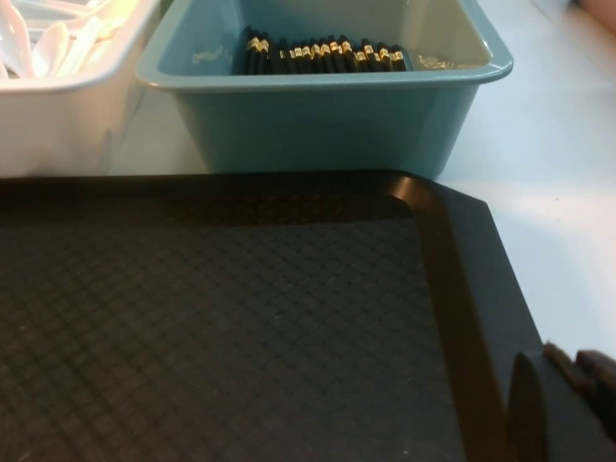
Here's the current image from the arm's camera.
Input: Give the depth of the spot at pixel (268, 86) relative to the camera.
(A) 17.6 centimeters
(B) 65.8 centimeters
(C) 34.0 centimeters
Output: C
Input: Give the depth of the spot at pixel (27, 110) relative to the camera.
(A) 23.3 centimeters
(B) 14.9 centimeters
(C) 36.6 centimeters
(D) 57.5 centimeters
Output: C
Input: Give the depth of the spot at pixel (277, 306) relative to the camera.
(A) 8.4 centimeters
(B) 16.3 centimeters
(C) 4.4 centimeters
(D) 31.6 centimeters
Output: D
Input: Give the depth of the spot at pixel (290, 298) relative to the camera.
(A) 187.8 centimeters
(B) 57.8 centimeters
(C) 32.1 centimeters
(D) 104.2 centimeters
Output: C
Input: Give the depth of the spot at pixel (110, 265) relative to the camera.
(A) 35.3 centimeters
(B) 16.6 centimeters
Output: A
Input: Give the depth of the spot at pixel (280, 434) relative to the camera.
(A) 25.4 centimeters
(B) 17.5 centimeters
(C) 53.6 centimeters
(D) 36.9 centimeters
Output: A
